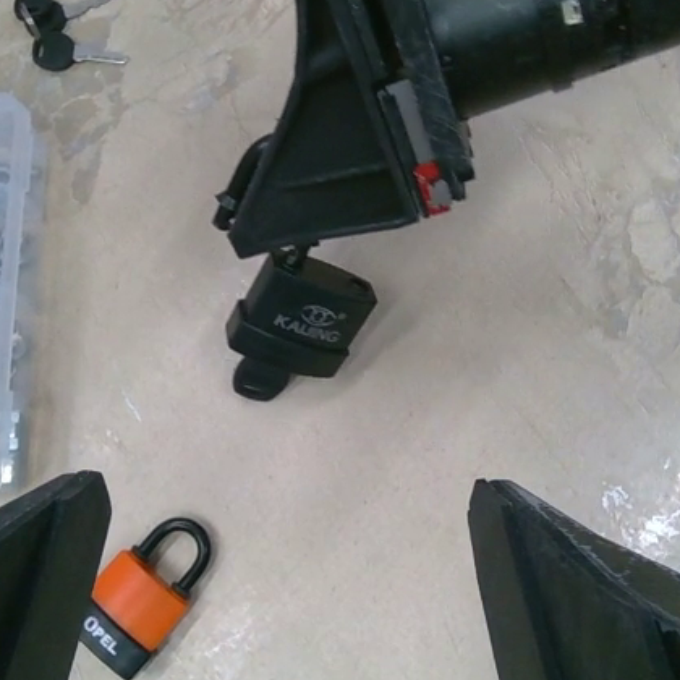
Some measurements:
Q: In standard image coordinates, is the x value of the padlock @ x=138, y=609 less than half the image width?
A: yes
Q: After a quarter turn clockwise of the image, which of the key @ x=57, y=54 or the padlock lies closer to the right edge?
A: the key
Q: Which way should the key @ x=57, y=54 slide to reach the nearer side edge of the photo, left or right?
A: left
